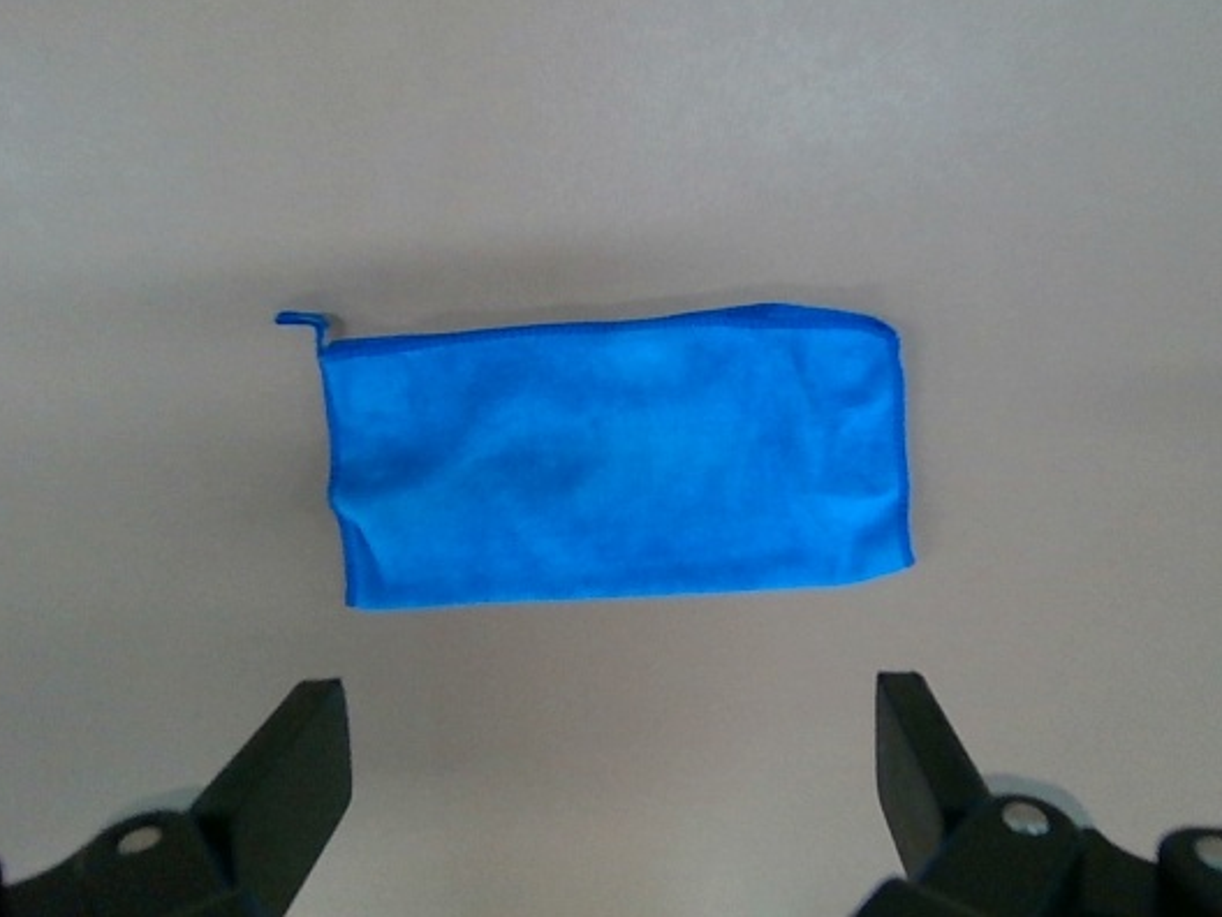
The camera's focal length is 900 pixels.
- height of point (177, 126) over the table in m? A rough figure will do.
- About 0.00 m.
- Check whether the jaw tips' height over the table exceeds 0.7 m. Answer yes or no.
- No.
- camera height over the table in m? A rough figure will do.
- About 0.44 m.
